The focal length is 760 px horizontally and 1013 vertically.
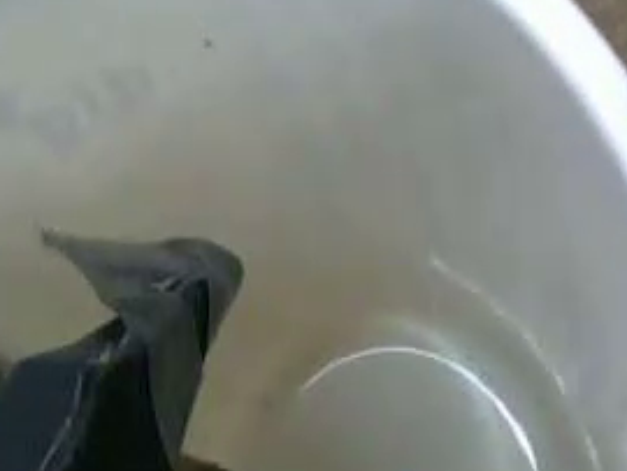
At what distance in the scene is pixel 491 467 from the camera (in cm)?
32.1

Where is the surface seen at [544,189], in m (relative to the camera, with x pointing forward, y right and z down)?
(0.191, 0.060, -0.009)

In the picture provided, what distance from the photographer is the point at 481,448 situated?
323 mm

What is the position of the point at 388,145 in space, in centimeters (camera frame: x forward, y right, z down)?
(24.0, 2.4, -2.1)

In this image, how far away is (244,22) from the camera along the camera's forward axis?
0.222 meters

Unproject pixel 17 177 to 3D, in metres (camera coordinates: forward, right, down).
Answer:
(0.246, -0.087, -0.013)

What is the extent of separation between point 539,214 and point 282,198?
105 millimetres

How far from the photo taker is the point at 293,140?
254 mm

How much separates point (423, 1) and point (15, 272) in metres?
0.148

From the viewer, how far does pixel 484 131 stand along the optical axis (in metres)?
0.202

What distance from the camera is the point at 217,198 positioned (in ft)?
0.897

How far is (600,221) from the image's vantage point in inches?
6.64

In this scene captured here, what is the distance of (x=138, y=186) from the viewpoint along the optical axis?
0.867 feet

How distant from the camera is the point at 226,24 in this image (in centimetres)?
22.4
